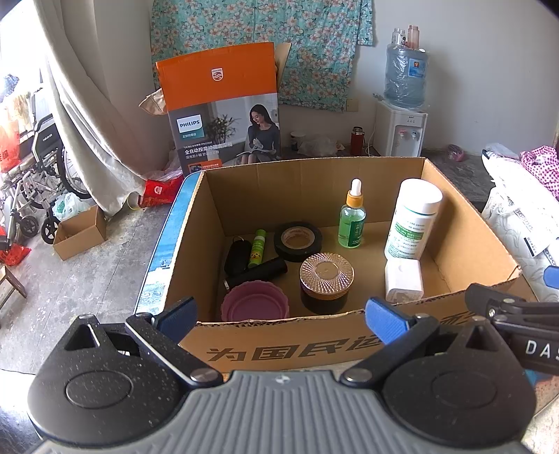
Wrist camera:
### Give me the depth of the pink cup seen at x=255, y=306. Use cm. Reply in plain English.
Along the camera's viewing axis, the pink cup seen at x=255, y=306 is 26.5 centimetres out.

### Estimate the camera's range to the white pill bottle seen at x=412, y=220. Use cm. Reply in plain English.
The white pill bottle seen at x=412, y=220 appears at a camera distance of 24.6 centimetres.

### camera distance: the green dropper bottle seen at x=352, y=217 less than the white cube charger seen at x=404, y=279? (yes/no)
no

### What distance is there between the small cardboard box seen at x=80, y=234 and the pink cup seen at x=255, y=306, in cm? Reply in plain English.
The vector from the small cardboard box seen at x=80, y=234 to the pink cup seen at x=255, y=306 has a length of 129.1 centimetres.

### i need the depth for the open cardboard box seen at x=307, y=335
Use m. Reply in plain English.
The range from the camera to the open cardboard box seen at x=307, y=335 is 0.175 metres.

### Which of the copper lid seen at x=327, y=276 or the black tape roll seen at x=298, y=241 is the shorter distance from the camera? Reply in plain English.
For the copper lid seen at x=327, y=276 versus the black tape roll seen at x=298, y=241, closer to the camera is the copper lid.

